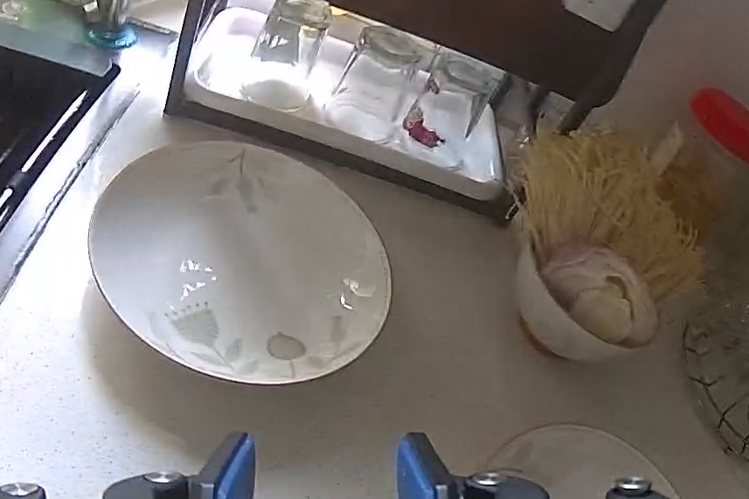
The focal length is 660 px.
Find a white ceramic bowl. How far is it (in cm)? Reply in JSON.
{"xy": [225, 254], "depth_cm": 41.7}
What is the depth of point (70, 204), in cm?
40.0
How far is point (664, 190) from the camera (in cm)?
56.6
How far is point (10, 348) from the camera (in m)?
0.329
